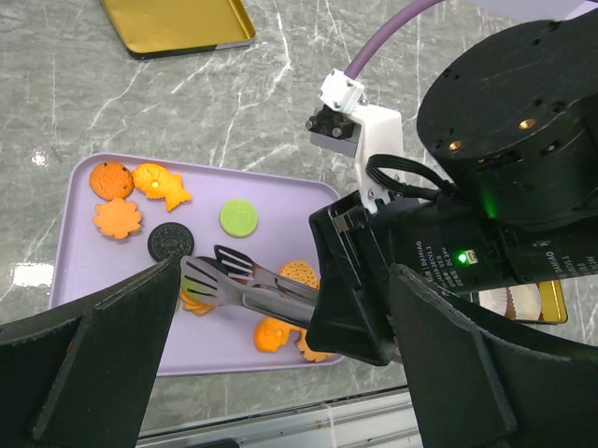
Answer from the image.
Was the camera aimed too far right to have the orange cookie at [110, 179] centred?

yes

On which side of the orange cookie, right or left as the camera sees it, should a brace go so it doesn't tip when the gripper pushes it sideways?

left

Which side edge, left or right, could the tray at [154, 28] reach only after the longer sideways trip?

right

